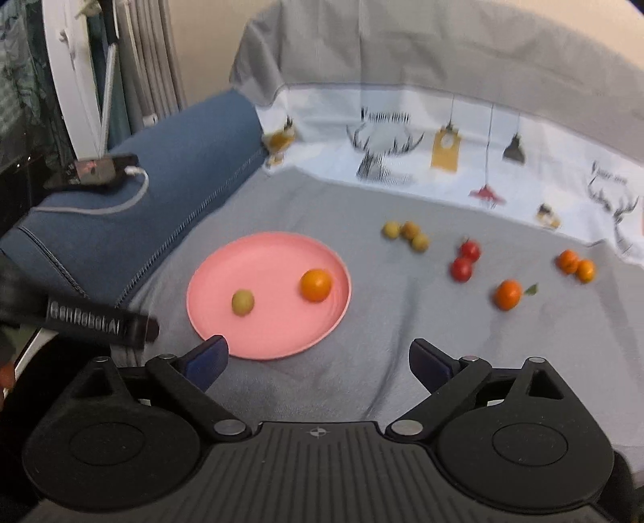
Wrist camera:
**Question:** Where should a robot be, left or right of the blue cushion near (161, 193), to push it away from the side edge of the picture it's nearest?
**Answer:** Left.

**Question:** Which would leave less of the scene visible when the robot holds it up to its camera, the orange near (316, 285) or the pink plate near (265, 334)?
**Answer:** The pink plate.

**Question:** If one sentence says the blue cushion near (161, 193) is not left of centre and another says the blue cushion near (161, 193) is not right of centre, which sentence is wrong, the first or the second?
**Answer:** The first.

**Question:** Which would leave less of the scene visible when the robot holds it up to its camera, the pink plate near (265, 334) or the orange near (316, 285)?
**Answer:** The pink plate.

